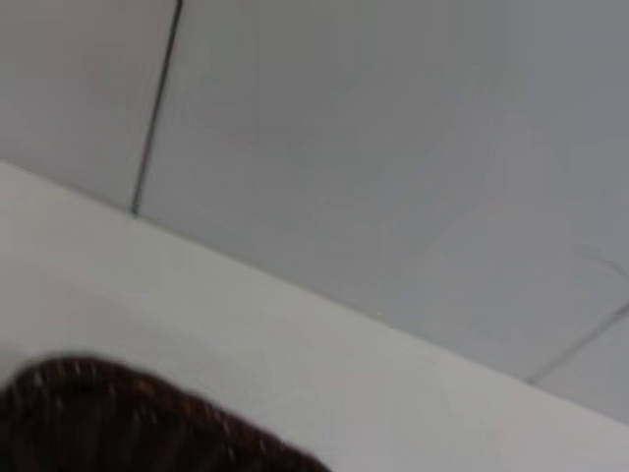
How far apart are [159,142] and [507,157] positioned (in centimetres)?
25.8

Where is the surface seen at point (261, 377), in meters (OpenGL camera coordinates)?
(-0.048, -0.113, -0.483)

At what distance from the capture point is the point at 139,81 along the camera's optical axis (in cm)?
42.4

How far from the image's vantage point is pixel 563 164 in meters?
0.39

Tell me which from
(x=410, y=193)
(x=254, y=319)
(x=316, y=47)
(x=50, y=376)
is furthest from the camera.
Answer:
(x=254, y=319)

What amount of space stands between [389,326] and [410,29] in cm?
29.6

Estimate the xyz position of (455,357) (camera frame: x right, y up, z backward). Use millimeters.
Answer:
(128, -114, -569)

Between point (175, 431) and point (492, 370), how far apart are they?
33.8 cm

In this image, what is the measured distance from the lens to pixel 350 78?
1.258 feet

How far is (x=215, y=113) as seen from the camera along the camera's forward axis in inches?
16.94

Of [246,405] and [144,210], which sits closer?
[246,405]

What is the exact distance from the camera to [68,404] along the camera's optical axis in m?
0.34

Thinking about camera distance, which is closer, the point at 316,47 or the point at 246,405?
the point at 316,47

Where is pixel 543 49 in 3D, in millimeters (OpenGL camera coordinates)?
(128, 108, -345)

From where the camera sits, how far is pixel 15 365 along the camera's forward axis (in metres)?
0.42

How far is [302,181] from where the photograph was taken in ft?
1.50

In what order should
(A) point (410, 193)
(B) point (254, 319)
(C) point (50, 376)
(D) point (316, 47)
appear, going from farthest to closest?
(B) point (254, 319), (A) point (410, 193), (D) point (316, 47), (C) point (50, 376)

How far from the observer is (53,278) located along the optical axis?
47.1 cm

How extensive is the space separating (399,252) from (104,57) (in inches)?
10.43

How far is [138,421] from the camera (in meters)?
0.35

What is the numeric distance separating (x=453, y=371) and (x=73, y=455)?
33.5 cm

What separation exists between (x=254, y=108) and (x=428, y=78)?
0.12 metres
